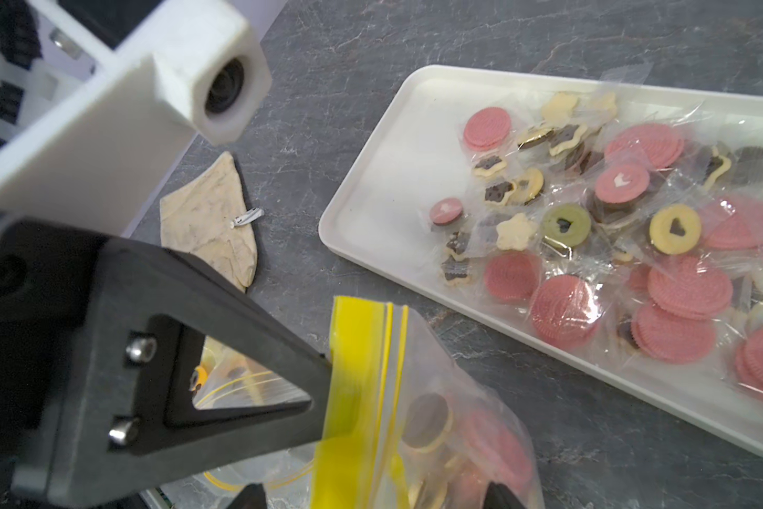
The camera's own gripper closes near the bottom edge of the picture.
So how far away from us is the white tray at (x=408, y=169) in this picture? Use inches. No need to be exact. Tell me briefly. The depth is 15 in.
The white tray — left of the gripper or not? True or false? false
